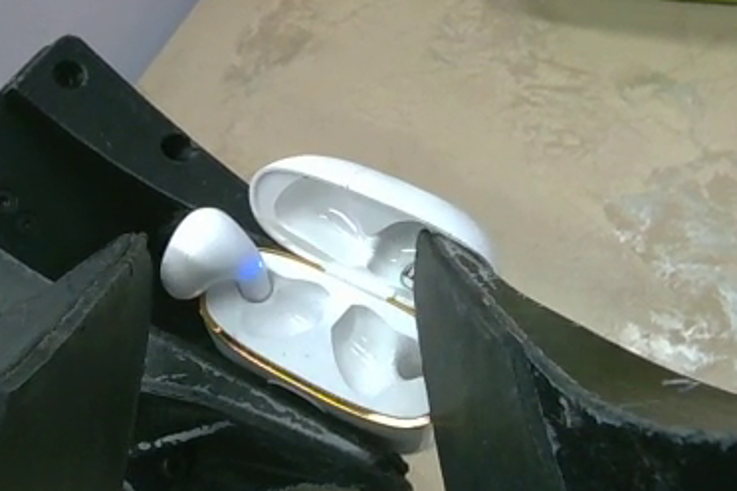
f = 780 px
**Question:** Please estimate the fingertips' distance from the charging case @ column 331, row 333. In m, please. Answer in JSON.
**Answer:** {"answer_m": 0.019}

